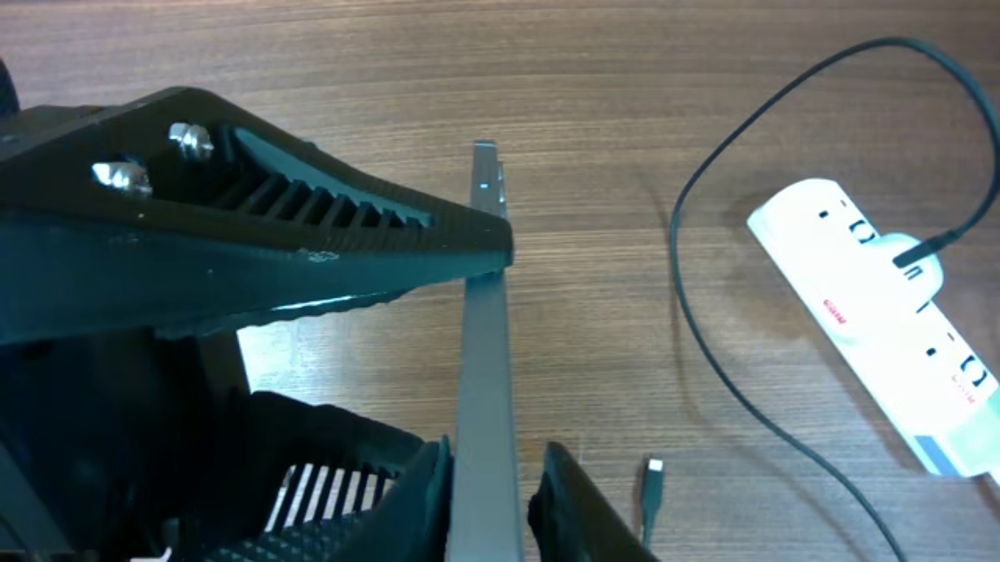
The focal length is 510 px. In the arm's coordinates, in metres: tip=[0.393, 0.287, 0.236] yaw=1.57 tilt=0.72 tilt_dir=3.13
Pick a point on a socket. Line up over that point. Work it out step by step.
Socket: pixel (875, 334)
Going straight down, the gripper lands at: (494, 465)
Gap right in the image ≈ 0.244 m
Gap up in the image ≈ 0.066 m
Image right, in the arm's axes = (cos(yaw), sin(yaw)) = (cos(1.57), sin(1.57)) = (0.001, 1.000)
Image up, in the arm's axes = (-sin(yaw), cos(yaw)) = (-1.000, 0.001)
Move = gap right × image right + gap up × image up = 0.244 × (0.001, 1.000) + 0.066 × (-1.000, 0.001) = (-0.066, 0.244) m
Goal = tip + move = (0.393, 0.287) + (-0.066, 0.244) = (0.327, 0.531) m
Distance to move = √((-0.066)² + 0.244²) = 0.253 m
Lined up before moving (within 0.02 m)? 0.253 ≥ 0.02, so no
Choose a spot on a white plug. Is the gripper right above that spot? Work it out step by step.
White plug: pixel (921, 266)
Going straight down, the gripper lands at: (494, 465)
Gap right in the image ≈ 0.255 m
Gap up in the image ≈ 0.101 m
Image right, in the arm's axes = (cos(yaw), sin(yaw)) = (cos(1.57), sin(1.57)) = (0.001, 1.000)
Image up, in the arm's axes = (-sin(yaw), cos(yaw)) = (-1.000, 0.001)
Move = gap right × image right + gap up × image up = 0.255 × (0.001, 1.000) + 0.101 × (-1.000, 0.001) = (-0.101, 0.255) m
Goal = tip + move = (0.393, 0.287) + (-0.101, 0.255) = (0.292, 0.542) m
Distance to move = √((-0.101)² + 0.255²) = 0.274 m
Lined up (within 0.02 m)? 0.274 ≥ 0.02, so no
